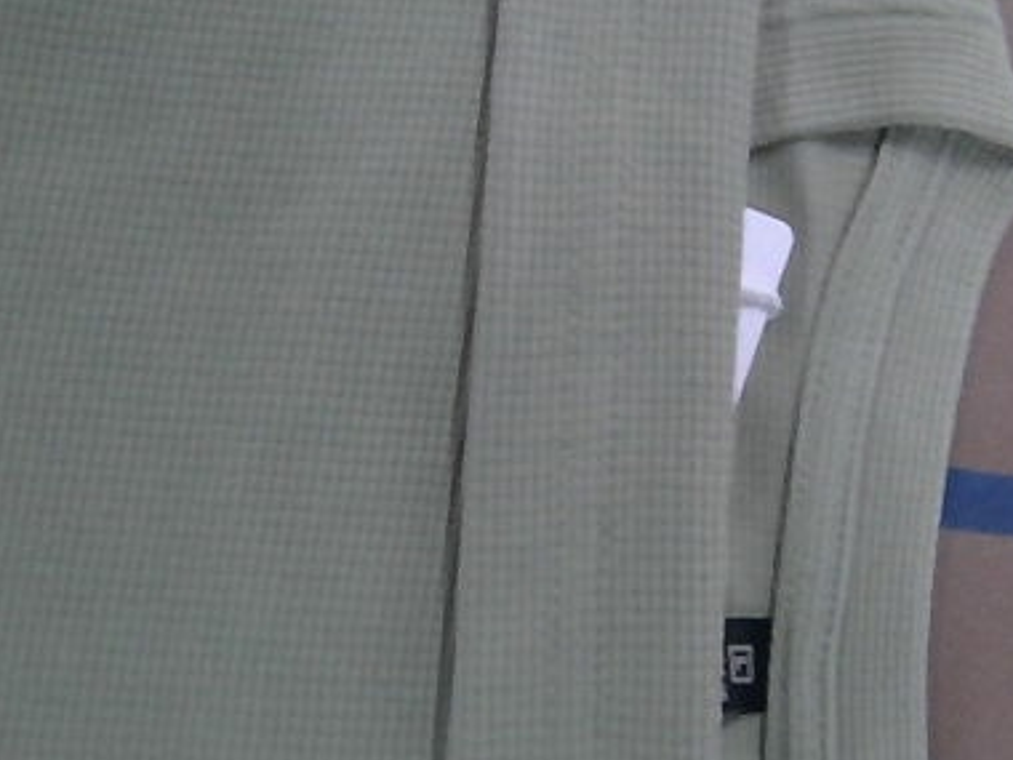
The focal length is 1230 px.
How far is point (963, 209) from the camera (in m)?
0.21
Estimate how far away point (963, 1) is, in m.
0.21
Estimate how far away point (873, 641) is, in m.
0.20
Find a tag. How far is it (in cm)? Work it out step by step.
Location: (745, 633)
Endpoints: (747, 617), (747, 713)
Size in the image = 713 - 617 = 96 px
Physical size ≈ 1.5 cm
Depth = focal length * physical size / size in the image = 1230 * 1.5 / 96 = 19.2 cm
